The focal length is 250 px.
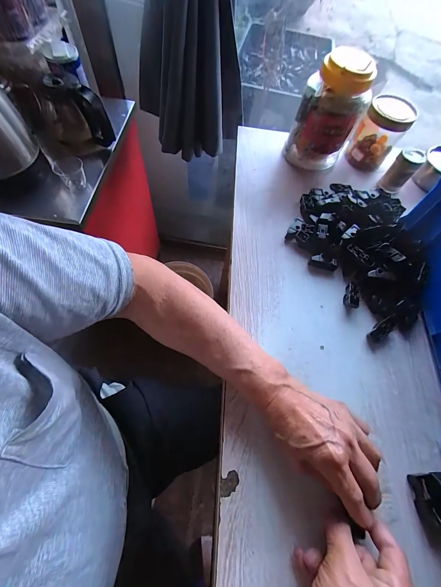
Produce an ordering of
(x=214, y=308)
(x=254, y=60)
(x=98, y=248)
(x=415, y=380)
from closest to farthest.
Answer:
1. (x=98, y=248)
2. (x=214, y=308)
3. (x=415, y=380)
4. (x=254, y=60)

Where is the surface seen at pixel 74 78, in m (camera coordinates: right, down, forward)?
(-0.281, -0.414, 0.488)

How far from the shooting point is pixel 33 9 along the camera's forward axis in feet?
1.49

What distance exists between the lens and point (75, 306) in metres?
0.24

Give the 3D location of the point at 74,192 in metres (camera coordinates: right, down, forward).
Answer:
(-0.299, -0.208, 0.520)

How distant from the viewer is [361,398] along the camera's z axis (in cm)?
34.1

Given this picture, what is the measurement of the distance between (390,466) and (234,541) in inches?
7.99

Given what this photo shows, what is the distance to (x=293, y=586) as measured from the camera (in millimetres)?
256

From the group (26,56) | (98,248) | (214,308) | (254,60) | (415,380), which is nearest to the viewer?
(98,248)

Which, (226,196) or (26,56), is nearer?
(26,56)

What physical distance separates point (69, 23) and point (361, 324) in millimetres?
839

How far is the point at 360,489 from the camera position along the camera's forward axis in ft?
0.81

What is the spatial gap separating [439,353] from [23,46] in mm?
857

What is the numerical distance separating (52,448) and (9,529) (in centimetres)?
6.0

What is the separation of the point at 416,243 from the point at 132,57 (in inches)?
47.57

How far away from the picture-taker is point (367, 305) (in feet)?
1.28

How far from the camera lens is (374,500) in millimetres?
251

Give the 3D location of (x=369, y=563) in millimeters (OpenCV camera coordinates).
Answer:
(141, 256, 240)

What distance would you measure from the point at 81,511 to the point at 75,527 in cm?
1.2

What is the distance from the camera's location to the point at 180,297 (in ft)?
0.98

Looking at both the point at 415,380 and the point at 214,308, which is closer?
the point at 214,308

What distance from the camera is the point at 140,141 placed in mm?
804

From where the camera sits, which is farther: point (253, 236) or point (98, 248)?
point (253, 236)
